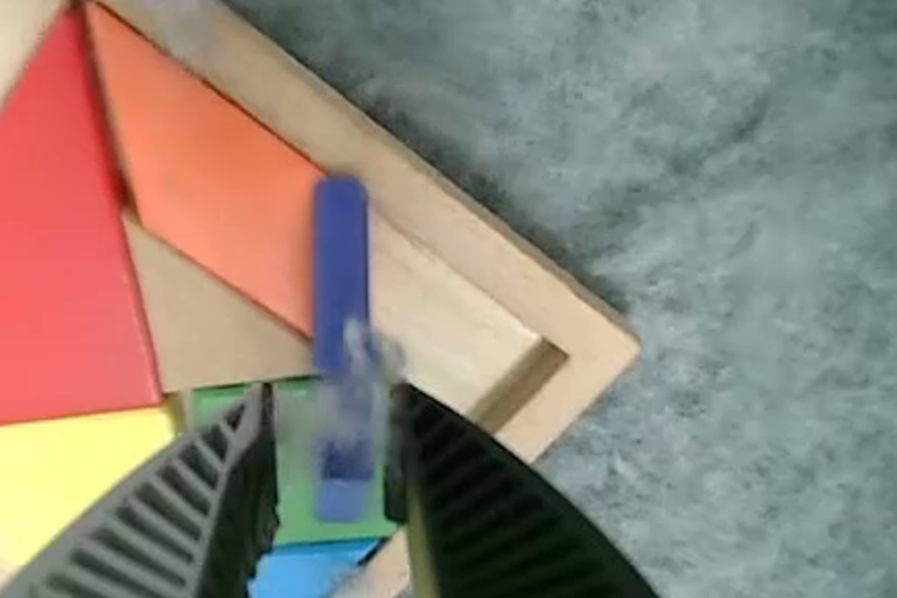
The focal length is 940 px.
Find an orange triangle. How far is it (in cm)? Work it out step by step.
Pixel: (203, 164)
Endpoints: (153, 234), (240, 111)
Size in pixels = sqrt((240 - 153)^2 + (234 - 111)^2) = 151 px
True size ≈ 2.4 cm
Distance from the camera = focal length * true size / size in pixels = 940 * 2.4 / 151 = 14.9 cm
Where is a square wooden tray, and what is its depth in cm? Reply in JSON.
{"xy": [552, 359], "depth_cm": 15.8}
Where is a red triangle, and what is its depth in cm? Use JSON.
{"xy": [5, 288], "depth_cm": 14.9}
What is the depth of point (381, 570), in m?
0.176
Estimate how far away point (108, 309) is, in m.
0.149
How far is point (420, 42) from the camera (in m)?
0.131
